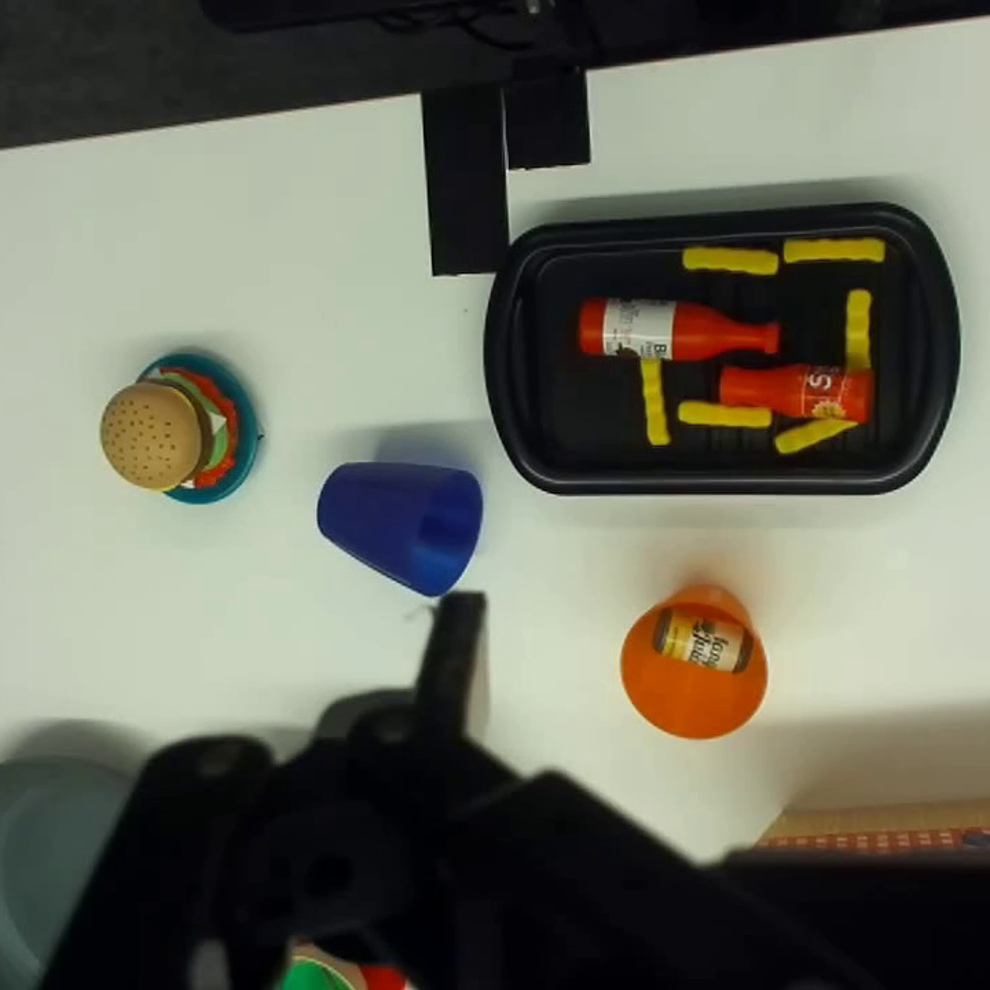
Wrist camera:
<question>What is the true length of the blue cup at (x=399, y=510), not its size in pixels?</question>
<answer>0.099 m.</answer>
<question>How wide must the gripper open to fit around the black tray at (x=564, y=393)?</question>
<answer>0.152 m.</answer>
<question>Let me know the length of the black tray at (x=564, y=393).</question>
<answer>0.258 m.</answer>
